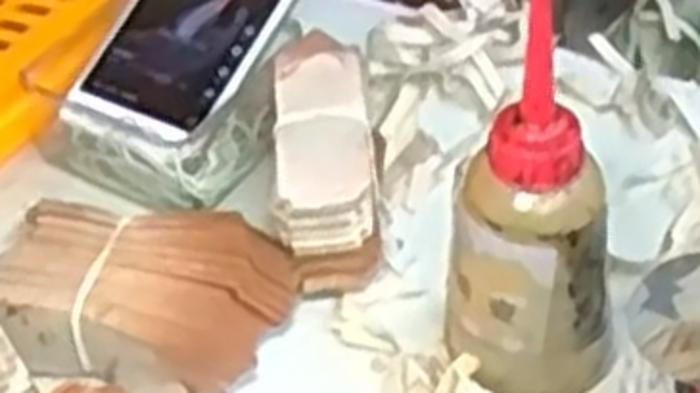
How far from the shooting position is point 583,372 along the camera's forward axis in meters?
0.530

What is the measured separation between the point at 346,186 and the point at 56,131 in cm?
17.2

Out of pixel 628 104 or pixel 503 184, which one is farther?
pixel 628 104

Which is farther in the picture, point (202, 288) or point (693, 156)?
point (693, 156)

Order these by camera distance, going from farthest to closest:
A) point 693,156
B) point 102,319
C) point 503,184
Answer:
1. point 693,156
2. point 102,319
3. point 503,184

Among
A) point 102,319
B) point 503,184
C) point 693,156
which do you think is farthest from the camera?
point 693,156

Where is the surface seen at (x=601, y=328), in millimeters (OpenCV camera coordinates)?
(96, 51, 516)

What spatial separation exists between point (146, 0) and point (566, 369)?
27.6 cm

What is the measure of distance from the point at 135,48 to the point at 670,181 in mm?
256

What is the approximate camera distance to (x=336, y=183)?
0.549 meters

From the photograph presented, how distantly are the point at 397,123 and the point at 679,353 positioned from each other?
192 millimetres

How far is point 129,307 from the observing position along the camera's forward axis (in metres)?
0.533

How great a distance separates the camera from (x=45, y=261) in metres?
0.555

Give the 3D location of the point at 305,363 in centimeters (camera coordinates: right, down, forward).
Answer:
(-1.8, 6.8, 56.1)

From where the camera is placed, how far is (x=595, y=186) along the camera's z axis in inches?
19.23

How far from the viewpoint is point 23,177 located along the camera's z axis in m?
0.653

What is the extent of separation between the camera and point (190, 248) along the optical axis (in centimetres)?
55.7

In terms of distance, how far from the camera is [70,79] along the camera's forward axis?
25.78 inches

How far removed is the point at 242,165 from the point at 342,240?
3.79 inches

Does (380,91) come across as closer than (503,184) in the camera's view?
No

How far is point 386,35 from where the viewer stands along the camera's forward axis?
0.681 meters

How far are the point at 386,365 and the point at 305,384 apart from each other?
34mm

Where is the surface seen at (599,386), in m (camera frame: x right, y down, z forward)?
(0.098, 0.075, 0.535)
